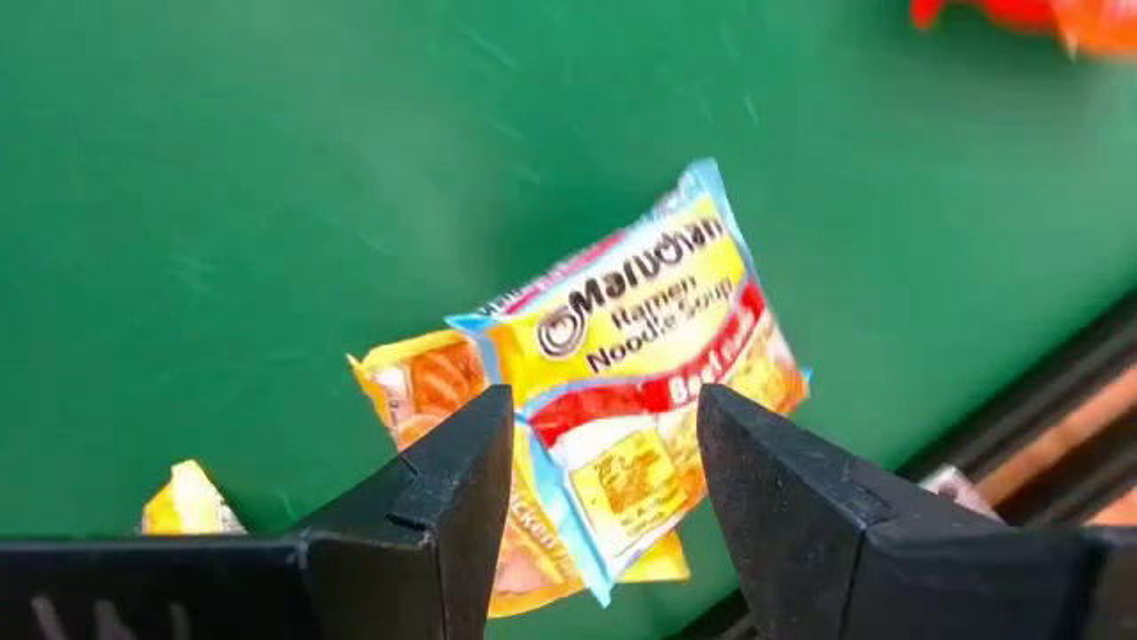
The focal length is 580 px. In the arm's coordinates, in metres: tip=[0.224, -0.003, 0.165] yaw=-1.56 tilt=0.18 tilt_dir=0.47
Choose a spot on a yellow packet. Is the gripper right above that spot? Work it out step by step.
Yellow packet: at (187, 509)
Spot straight below the gripper: (616, 286)
Gap right in the picture ~ -0.207 m
Gap up in the picture ~ -0.108 m
Picture right, in the arm's axes = (cos(yaw), sin(yaw)) = (cos(-1.56), sin(-1.56)) = (0.011, -1.000)
Picture up, in the arm's axes = (-sin(yaw), cos(yaw)) = (1.000, 0.011)
Move = gap right * picture right + gap up * picture up = -0.207 * (0.011, -1.000) + (-0.108) * (1.000, 0.011) = (-0.110, 0.206) m
Goal = tip + move = (0.224, -0.003) + (-0.110, 0.206) = (0.114, 0.203) m
Length of the move = sqrt((-0.110)**2 + 0.206**2) = 0.234 m
Lined up (within 0.02 m)? 0.234 >= 0.02, so no
